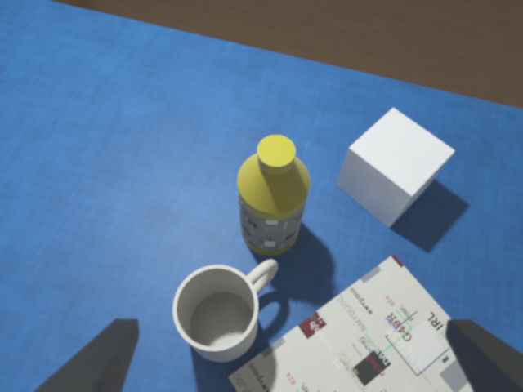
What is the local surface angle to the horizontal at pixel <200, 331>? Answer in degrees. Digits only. 0
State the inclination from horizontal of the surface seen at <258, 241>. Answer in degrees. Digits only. 90
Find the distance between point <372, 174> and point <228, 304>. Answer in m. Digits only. 0.20
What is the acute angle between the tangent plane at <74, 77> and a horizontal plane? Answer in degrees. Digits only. 0
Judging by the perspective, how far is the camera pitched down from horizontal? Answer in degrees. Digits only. 62
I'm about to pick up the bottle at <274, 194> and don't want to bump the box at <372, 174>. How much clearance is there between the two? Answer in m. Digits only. 0.06
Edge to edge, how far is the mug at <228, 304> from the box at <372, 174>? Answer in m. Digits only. 0.13
